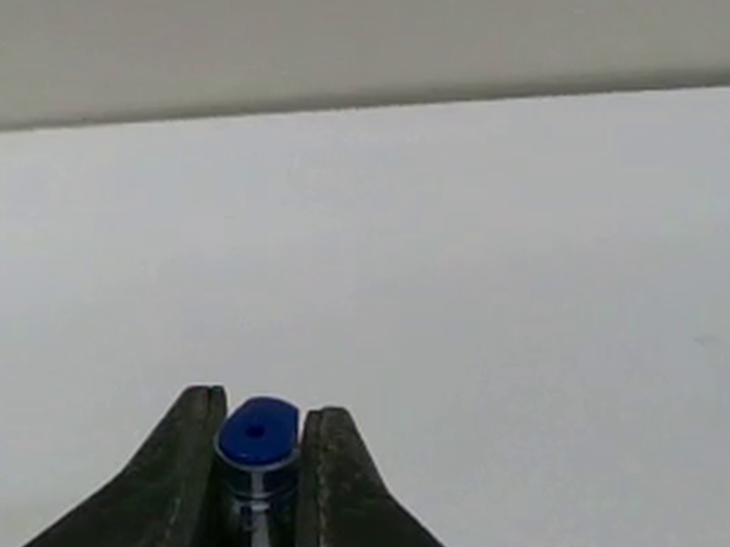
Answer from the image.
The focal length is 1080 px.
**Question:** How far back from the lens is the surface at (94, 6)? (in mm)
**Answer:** The depth of the surface at (94, 6) is 464 mm.

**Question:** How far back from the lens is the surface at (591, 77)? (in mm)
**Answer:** The depth of the surface at (591, 77) is 551 mm.

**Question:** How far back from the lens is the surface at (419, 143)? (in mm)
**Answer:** The depth of the surface at (419, 143) is 531 mm.

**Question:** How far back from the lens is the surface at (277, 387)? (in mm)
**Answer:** The depth of the surface at (277, 387) is 456 mm.

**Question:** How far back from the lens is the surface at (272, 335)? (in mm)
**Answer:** The depth of the surface at (272, 335) is 469 mm.

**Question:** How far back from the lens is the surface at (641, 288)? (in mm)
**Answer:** The depth of the surface at (641, 288) is 494 mm.

